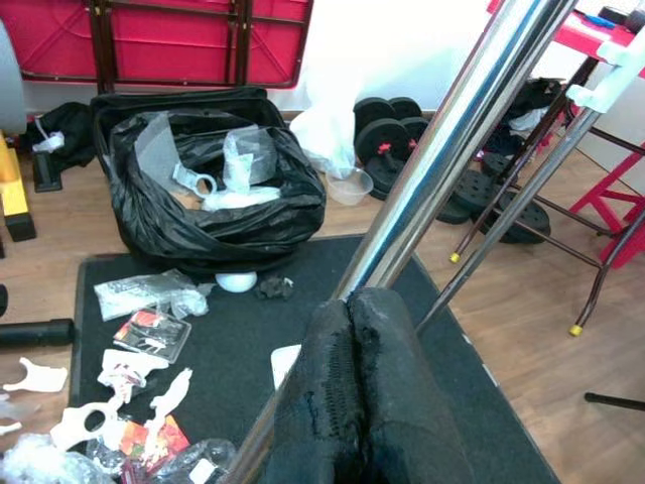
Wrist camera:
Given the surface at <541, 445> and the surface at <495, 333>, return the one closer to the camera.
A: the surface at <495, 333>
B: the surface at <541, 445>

B

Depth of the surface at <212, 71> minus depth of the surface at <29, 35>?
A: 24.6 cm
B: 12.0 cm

A

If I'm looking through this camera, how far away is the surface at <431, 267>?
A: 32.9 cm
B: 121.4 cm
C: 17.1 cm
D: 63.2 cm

B

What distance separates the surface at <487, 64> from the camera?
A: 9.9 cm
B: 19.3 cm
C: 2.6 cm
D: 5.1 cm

A

